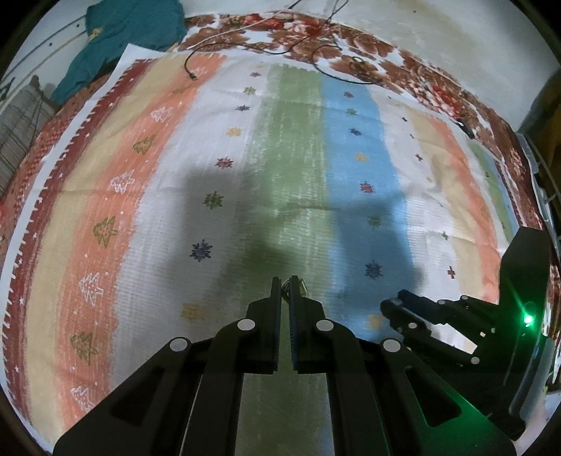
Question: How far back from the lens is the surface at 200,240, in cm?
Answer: ~20.3 cm

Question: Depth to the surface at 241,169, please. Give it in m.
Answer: ~0.249 m

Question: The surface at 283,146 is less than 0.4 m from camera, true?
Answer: Yes

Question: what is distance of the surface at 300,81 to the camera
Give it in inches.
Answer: ~14.3 in

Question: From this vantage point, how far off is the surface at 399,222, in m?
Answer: ~0.260 m

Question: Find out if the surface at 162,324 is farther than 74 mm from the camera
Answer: Yes

